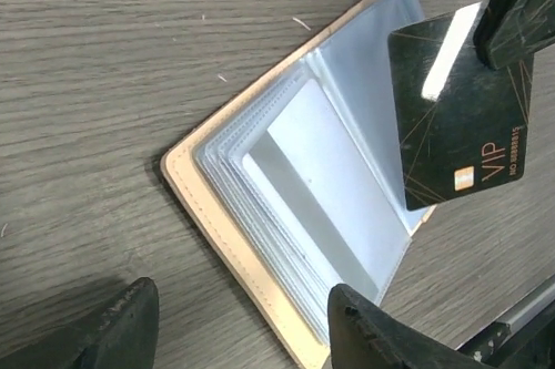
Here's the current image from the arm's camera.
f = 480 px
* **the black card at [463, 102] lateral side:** right
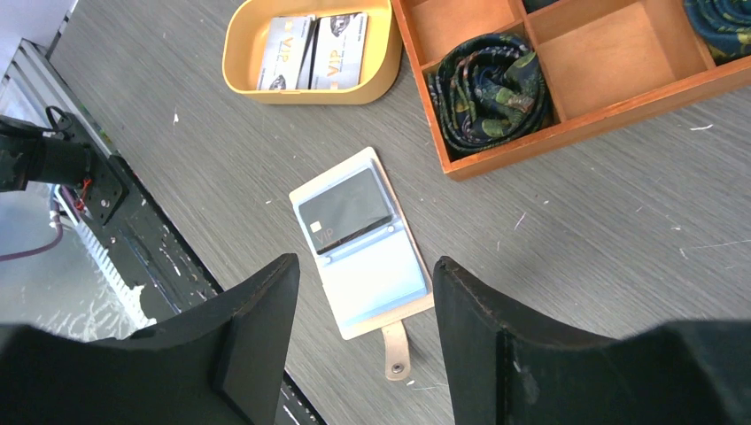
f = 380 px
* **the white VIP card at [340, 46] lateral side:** left
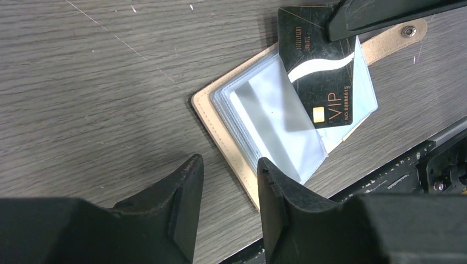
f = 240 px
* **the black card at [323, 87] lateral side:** right
